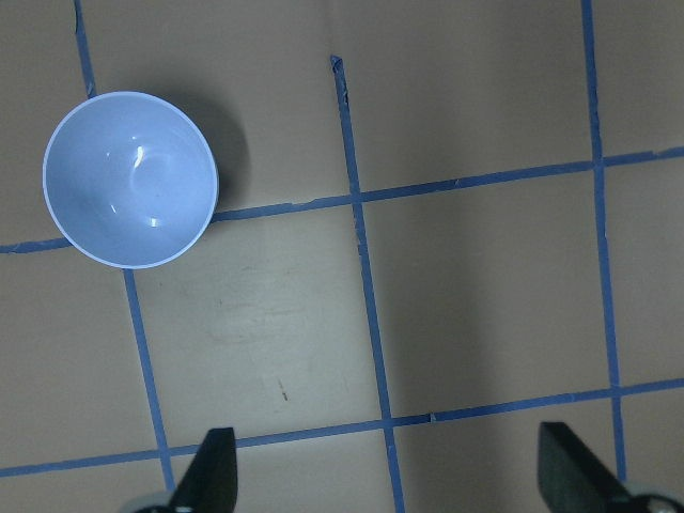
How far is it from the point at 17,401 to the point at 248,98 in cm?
39.9

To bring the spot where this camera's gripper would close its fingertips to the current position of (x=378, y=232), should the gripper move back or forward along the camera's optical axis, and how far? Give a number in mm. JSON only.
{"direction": "forward", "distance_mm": 338}

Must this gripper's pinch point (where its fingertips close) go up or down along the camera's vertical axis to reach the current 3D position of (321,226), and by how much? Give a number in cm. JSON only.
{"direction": "up", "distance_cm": 9.0}

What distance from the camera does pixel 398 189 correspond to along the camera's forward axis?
493mm

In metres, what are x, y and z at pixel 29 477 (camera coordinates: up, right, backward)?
(-0.236, -0.341, -0.532)

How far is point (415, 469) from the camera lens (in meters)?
0.53

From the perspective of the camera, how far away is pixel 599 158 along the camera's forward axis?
48.7cm

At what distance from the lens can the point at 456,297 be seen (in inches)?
19.94

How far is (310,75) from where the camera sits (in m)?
0.48

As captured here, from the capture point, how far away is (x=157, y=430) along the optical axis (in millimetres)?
525

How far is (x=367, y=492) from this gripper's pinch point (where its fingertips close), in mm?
421

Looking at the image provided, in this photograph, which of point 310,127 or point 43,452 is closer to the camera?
point 310,127

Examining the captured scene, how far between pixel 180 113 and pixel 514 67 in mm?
314

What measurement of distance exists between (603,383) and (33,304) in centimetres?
59.6

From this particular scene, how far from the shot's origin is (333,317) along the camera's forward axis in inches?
20.06

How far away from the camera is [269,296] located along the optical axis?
19.96 inches

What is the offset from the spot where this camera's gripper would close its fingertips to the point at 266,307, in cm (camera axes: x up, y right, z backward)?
(0.7, -9.3, -34.8)

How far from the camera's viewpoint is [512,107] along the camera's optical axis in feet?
1.58

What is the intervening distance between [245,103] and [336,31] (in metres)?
0.11

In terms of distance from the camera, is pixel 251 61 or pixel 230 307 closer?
pixel 251 61

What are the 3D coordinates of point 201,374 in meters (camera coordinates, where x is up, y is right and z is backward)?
(-0.121, -0.150, -0.518)

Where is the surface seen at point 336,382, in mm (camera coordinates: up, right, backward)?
(-129, -9, -518)

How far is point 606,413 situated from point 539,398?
0.07 m

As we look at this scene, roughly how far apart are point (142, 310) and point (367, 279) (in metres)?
0.23

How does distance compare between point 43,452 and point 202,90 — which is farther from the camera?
point 43,452
